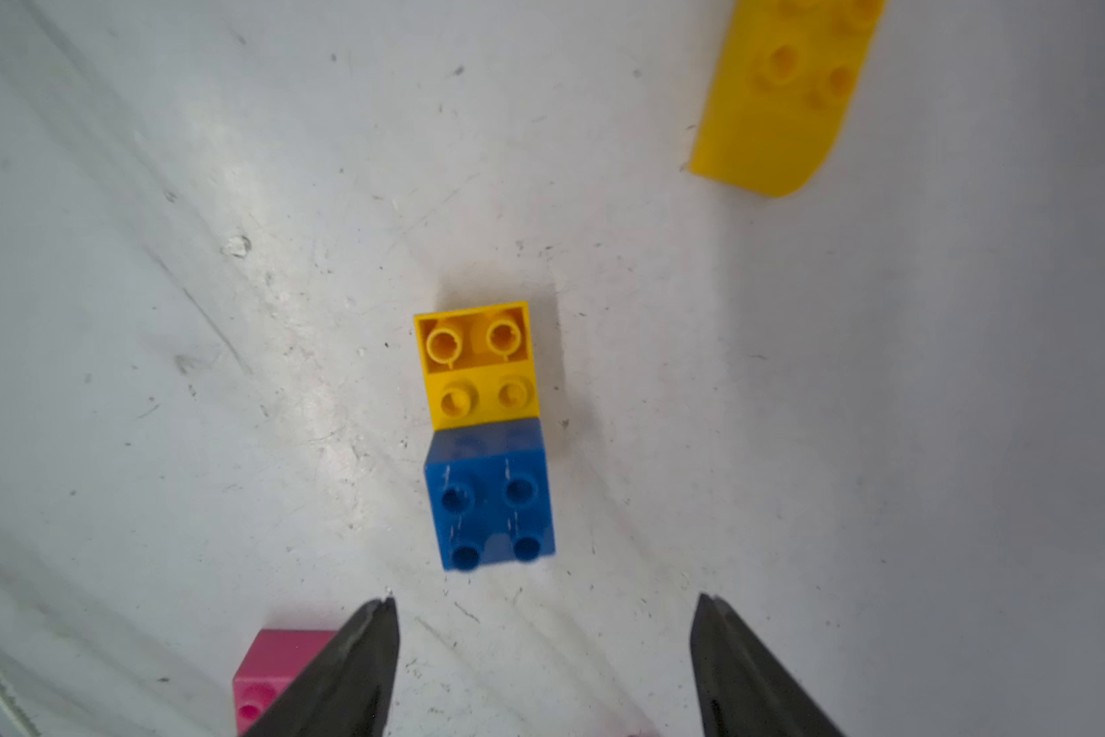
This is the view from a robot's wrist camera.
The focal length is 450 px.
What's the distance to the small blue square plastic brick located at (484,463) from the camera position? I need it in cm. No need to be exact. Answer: 11
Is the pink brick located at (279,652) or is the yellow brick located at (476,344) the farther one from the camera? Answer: pink brick
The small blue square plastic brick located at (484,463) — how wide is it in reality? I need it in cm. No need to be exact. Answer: 3
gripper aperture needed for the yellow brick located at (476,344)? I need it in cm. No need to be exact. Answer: 3
